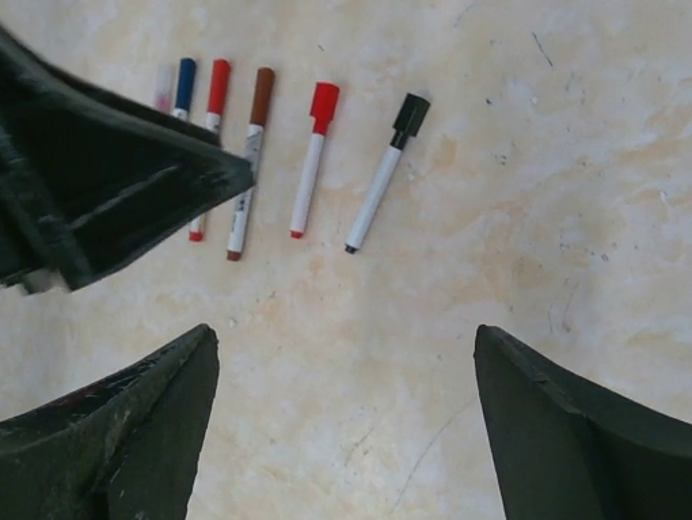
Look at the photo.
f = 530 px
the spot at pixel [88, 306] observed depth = 491 mm
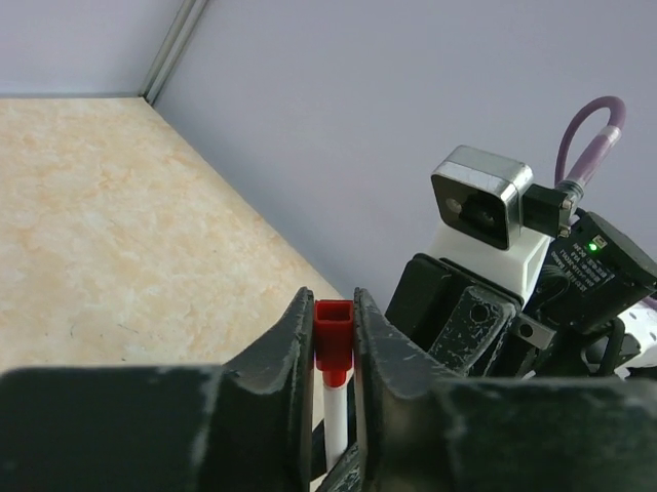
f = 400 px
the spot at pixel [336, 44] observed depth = 684 mm
